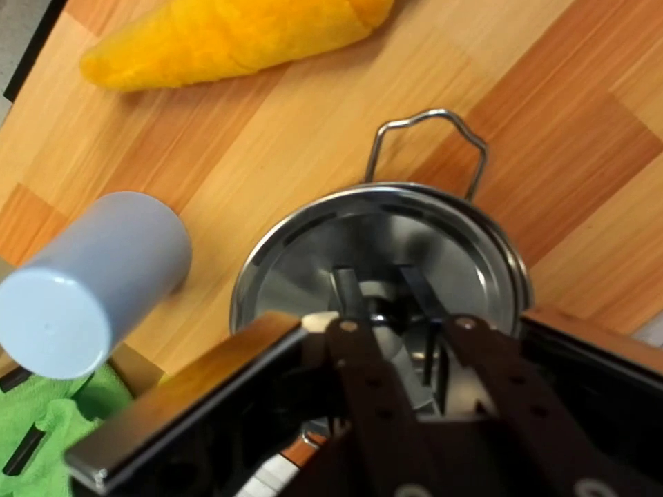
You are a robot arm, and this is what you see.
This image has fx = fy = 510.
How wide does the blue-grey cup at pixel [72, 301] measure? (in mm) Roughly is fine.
Around 39 millimeters
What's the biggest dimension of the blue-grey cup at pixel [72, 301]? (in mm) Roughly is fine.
Around 77 millimeters
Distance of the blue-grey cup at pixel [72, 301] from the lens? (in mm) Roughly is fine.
Around 150 millimeters
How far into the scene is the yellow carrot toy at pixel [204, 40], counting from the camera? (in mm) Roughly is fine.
Around 153 millimeters
